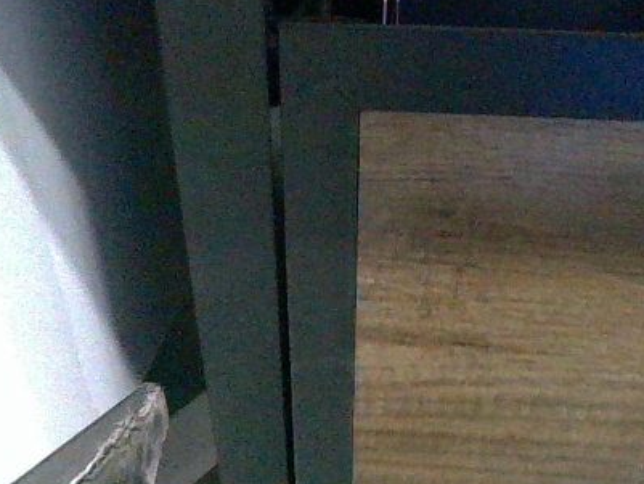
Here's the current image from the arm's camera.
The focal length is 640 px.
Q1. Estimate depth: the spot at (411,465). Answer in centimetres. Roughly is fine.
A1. Roughly 30cm.

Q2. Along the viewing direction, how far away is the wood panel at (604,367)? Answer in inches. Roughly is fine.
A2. Roughly 10in.

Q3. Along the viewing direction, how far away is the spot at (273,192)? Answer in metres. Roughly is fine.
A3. Roughly 0.24m.

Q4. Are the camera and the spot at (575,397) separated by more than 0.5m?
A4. No.

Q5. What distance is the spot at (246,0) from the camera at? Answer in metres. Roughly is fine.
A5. Roughly 0.19m.

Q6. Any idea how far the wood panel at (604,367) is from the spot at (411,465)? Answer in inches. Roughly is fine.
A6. Roughly 4in.

